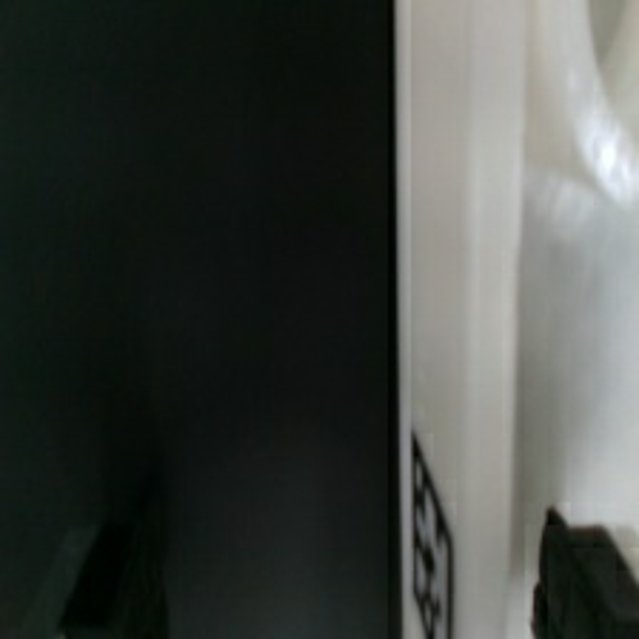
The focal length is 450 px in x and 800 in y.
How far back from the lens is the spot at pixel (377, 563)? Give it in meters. ~0.105 m.
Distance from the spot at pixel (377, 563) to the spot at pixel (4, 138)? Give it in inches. ~3.6 in.
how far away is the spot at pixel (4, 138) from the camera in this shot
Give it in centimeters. ~8.2 cm.
